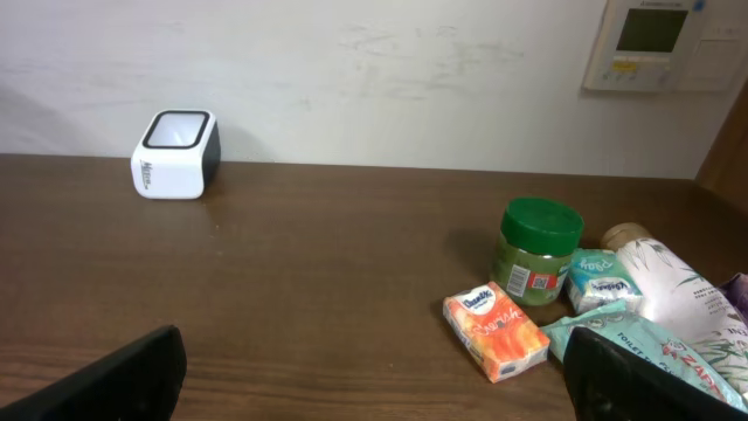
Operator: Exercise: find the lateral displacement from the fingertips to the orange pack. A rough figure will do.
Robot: 95 millimetres to the right.
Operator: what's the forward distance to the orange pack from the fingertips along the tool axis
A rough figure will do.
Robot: 156 millimetres.
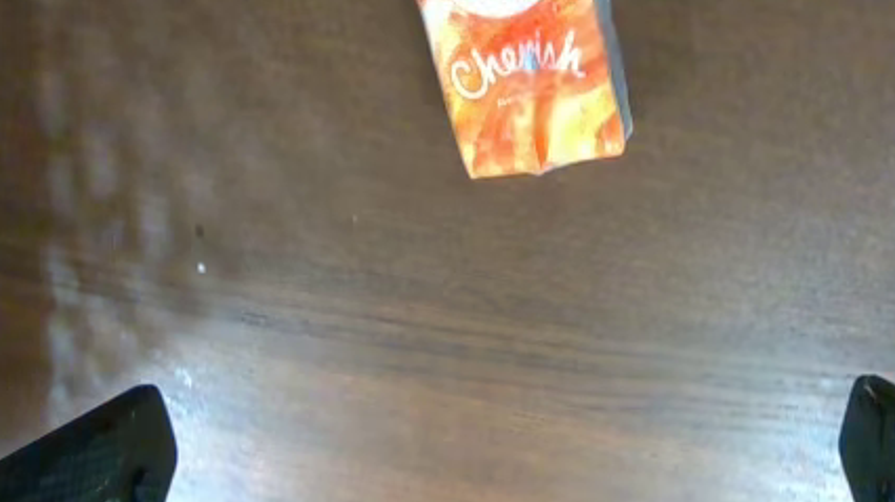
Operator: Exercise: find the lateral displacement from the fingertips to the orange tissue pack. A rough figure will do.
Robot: 4 millimetres to the right.
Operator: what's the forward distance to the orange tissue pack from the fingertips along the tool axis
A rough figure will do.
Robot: 124 millimetres.
